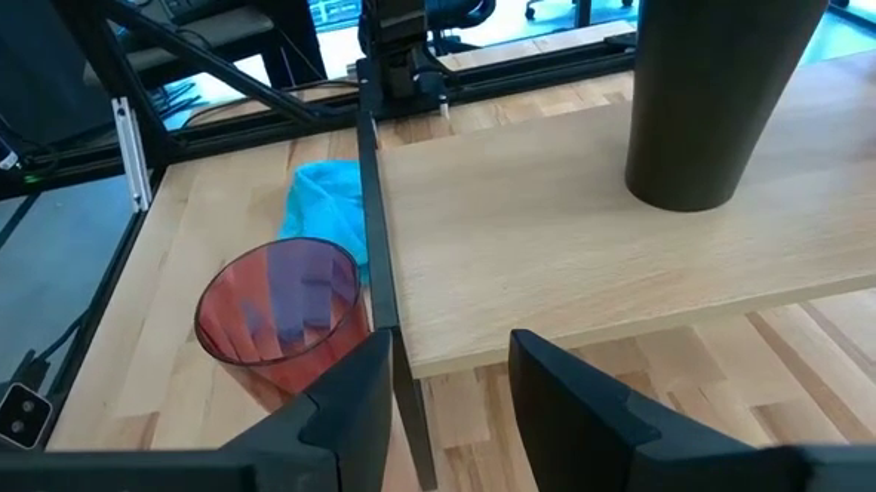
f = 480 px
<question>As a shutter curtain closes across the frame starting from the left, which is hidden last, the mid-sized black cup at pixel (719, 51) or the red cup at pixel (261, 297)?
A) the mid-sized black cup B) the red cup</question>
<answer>A)</answer>
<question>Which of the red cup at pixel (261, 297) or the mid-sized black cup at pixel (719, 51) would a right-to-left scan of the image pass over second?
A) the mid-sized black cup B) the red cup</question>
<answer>B)</answer>
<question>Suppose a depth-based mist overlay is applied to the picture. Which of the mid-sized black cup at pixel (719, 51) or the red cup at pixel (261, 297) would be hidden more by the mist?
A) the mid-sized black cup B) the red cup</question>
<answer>B)</answer>
